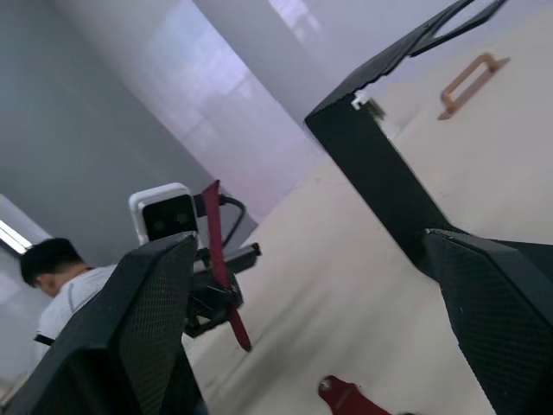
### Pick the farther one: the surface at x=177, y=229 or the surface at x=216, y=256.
surface at x=177, y=229

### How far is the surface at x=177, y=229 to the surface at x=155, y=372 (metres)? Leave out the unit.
0.217

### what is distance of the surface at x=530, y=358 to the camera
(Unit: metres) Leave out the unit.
0.061

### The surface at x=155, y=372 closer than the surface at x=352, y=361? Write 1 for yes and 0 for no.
1

